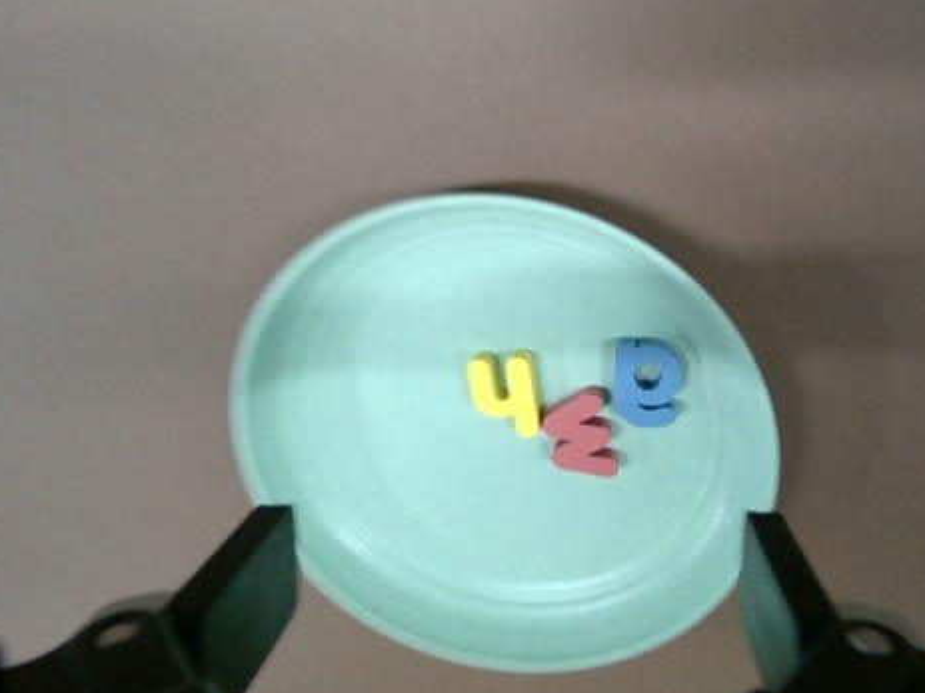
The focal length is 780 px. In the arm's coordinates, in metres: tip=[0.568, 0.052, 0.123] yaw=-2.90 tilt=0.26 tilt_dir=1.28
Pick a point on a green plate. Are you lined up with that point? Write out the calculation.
Green plate: at (384, 372)
Spot straight below the gripper: (585, 329)
Gap right in the image ≈ -0.079 m
Gap up in the image ≈ -0.022 m
Image right, in the arm's axes = (cos(yaw), sin(yaw)) = (cos(-2.90), sin(-2.90)) = (-0.971, -0.239)
Image up, in the arm's axes = (-sin(yaw), cos(yaw)) = (0.239, -0.971)
Move = gap right × image right + gap up × image up = -0.079 × (-0.971, -0.239) + (-0.022) × (0.239, -0.971) = (0.071, 0.040) m
New position = tip + move = (0.568, 0.052) + (0.071, 0.040) = (0.639, 0.092) m
Distance to move = √(0.071² + 0.040²) = 0.081 m
Lined up (within 0.02 m)? 0.081 ≥ 0.02, so no
